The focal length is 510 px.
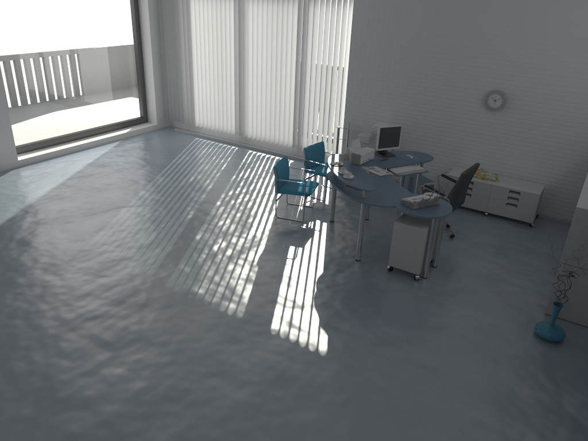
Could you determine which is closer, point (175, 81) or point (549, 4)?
point (549, 4)

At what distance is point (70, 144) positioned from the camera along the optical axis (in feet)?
29.6

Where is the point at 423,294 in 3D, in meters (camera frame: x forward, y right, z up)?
(5.24, 1.33, -0.76)

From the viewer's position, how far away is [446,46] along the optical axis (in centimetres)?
708

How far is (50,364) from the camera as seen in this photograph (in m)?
4.08

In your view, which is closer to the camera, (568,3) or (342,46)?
(568,3)

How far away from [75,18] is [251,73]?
3.12 m

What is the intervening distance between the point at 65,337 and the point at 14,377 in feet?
1.74

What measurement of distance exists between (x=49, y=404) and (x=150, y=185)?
4.42 metres

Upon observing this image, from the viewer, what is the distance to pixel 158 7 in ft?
31.6

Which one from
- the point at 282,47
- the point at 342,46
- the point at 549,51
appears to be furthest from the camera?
the point at 282,47

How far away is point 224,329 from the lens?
4.58 m

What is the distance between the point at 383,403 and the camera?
12.6 feet

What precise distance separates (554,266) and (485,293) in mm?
1194

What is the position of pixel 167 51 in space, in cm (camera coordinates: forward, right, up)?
(998, -247, 332)

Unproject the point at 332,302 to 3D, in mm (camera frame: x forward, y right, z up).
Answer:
(5038, 378, -815)

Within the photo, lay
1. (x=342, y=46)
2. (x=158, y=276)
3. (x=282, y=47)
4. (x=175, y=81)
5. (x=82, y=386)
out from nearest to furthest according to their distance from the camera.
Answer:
(x=82, y=386)
(x=158, y=276)
(x=342, y=46)
(x=282, y=47)
(x=175, y=81)

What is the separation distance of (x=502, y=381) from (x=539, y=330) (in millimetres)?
817

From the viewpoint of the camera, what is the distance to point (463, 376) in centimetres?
415

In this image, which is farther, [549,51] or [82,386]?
[549,51]

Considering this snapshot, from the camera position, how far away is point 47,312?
186 inches

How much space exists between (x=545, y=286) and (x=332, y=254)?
7.65 ft

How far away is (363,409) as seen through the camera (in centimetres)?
379
